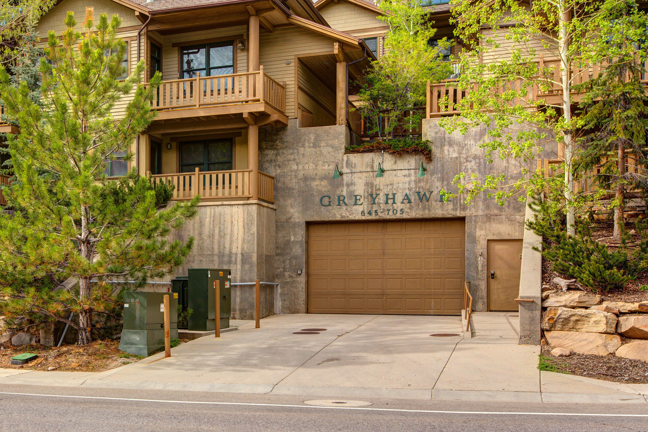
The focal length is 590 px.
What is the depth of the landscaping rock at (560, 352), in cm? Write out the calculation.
Edges: (550, 352), (570, 352)
Real span ~ 33.0 cm
Apparent span = 570 - 550 = 20 px
Distance = focal length * real span / apparent span = 590 * 33.0 / 20 = 973.5 cm
